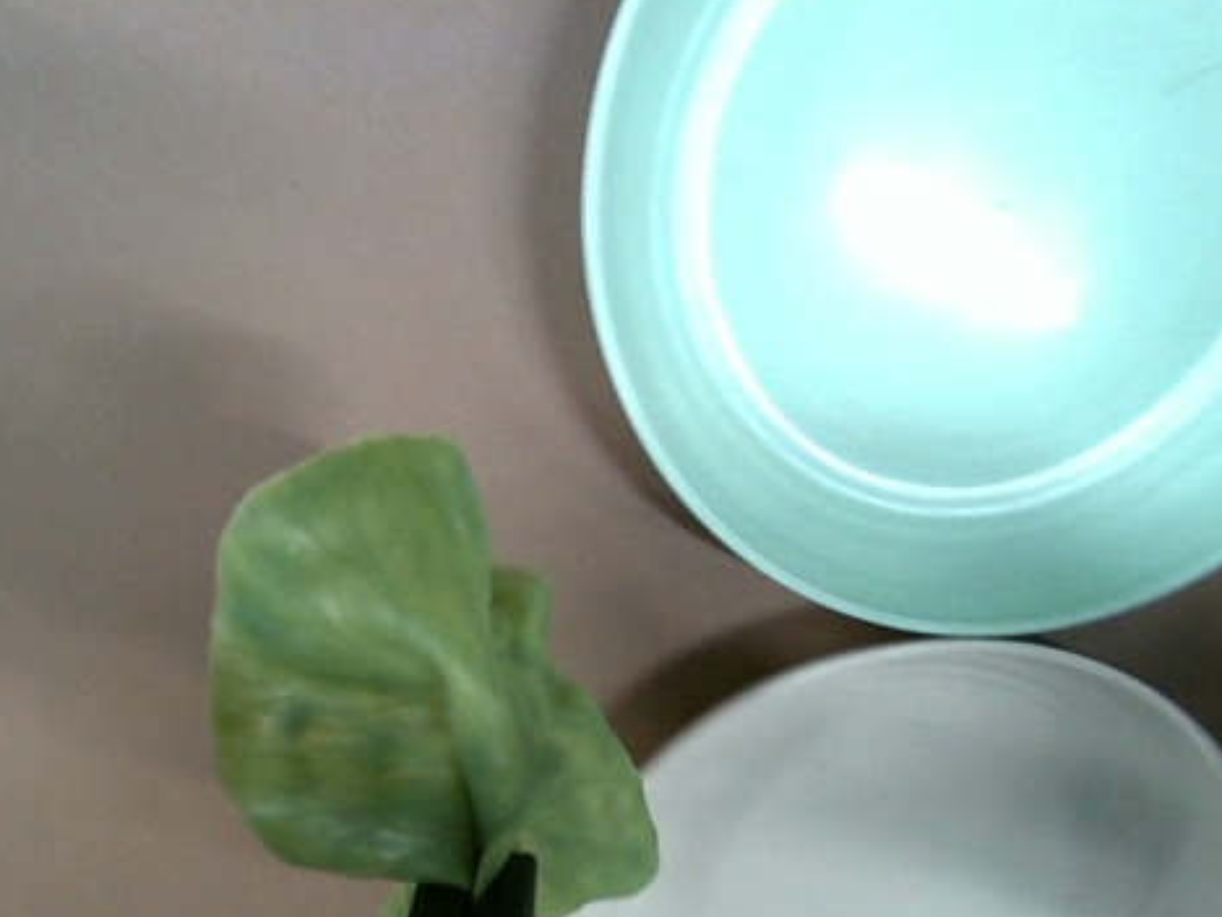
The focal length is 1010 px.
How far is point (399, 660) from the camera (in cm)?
14.7
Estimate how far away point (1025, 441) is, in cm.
24.6
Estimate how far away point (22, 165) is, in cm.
22.1
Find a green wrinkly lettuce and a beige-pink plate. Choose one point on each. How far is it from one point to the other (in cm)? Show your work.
Green wrinkly lettuce: at (394, 681), depth ≈ 14.8 cm
Beige-pink plate: at (980, 913), depth ≈ 29.7 cm
Offset in the image plane ≈ 17.4 cm
Depth offset = 29.7 − 14.8 = 14.9 cm
Distance = √(offset in the image plane² + depth offset²) = √(17.4² + 14.9²) = 22.9 cm
